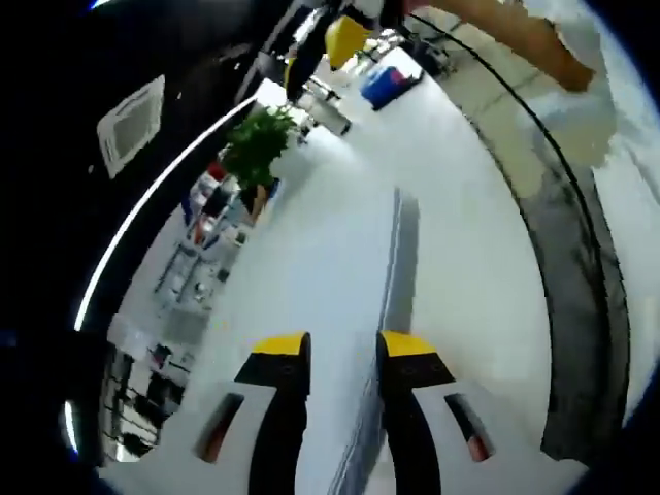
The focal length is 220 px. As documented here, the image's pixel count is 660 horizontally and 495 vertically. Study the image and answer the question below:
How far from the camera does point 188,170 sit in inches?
172.36

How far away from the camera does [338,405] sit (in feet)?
0.46

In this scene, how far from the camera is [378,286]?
18.8cm

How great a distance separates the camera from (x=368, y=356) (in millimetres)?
151

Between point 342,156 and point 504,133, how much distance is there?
1.33m

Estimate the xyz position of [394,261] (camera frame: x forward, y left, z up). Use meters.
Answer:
(0.181, -0.046, -0.016)

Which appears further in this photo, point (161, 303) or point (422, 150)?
point (161, 303)

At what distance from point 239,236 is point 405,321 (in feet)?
10.35

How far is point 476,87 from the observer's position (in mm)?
1487

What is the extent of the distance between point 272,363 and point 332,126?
69.6cm

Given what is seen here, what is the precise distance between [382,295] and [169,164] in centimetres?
477.5

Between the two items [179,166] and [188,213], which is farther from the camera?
[188,213]

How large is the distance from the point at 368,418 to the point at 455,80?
10.168 feet

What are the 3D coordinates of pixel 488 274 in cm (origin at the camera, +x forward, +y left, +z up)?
(11.4, -9.3, -2.1)

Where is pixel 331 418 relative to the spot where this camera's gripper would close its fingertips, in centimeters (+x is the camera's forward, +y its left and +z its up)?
(1.0, 0.5, -9.2)

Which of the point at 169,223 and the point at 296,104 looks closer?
the point at 296,104

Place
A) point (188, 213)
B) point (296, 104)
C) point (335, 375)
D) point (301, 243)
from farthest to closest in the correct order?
1. point (188, 213)
2. point (296, 104)
3. point (301, 243)
4. point (335, 375)

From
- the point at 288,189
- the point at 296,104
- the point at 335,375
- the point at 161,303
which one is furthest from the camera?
the point at 161,303

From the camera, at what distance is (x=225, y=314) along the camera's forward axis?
0.69m

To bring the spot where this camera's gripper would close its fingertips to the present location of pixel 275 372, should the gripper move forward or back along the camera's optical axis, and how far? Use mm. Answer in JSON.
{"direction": "back", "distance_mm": 52}

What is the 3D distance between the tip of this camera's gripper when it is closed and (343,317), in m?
0.08

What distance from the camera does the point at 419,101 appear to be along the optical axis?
0.33 metres

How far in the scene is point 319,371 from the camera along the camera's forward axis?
179mm

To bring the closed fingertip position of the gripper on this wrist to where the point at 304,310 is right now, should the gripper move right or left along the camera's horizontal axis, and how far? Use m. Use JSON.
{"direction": "left", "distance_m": 0.042}

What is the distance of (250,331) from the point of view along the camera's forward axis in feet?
1.25

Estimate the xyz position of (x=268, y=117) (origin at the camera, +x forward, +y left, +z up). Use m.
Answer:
(0.622, 0.242, 0.422)

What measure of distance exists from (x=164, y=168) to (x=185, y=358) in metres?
3.39
